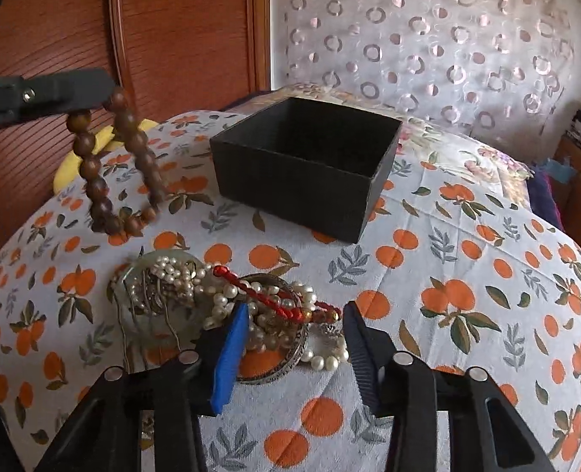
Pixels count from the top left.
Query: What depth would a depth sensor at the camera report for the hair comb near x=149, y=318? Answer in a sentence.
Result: The hair comb near x=149, y=318 is at a depth of 143 mm.
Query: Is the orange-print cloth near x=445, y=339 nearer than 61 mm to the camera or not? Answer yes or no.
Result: no
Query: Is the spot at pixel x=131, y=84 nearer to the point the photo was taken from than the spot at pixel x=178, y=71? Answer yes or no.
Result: yes
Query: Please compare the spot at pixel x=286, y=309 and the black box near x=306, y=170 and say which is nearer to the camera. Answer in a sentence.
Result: Of the spot at pixel x=286, y=309 and the black box near x=306, y=170, the camera is closer to the spot at pixel x=286, y=309.
